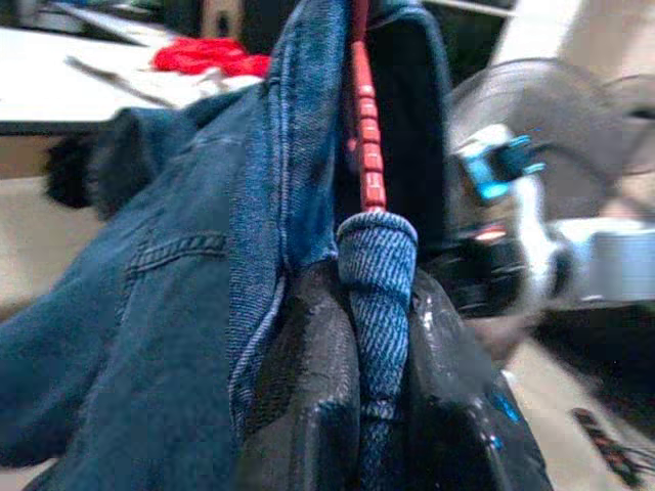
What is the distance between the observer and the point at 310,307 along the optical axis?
6.8 cm

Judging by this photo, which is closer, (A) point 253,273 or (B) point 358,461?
(B) point 358,461

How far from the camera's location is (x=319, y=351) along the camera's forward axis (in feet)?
0.198

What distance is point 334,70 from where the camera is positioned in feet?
0.325

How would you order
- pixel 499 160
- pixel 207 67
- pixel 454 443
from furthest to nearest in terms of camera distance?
pixel 207 67
pixel 499 160
pixel 454 443

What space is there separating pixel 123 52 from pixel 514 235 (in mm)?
918

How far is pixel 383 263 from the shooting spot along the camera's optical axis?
0.070 m

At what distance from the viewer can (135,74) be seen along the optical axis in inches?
30.61

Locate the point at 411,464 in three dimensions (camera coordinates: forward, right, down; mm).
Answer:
(62, 12, 32)

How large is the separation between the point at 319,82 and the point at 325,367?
6.8cm

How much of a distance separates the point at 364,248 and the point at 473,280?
20.8 centimetres

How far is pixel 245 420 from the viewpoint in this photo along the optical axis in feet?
0.194

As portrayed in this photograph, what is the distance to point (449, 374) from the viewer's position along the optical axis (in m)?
0.058

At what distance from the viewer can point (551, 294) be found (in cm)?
28.1

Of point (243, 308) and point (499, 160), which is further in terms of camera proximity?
point (499, 160)

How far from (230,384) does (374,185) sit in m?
0.048

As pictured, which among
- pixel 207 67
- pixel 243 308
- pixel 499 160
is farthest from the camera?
pixel 207 67

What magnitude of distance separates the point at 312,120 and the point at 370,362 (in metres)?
0.058

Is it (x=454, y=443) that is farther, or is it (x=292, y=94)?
(x=292, y=94)

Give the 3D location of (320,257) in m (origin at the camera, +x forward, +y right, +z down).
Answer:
(0.093, -0.002, 0.002)

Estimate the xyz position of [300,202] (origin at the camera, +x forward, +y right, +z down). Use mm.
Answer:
(93, -7, -10)

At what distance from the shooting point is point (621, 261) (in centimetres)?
27.5
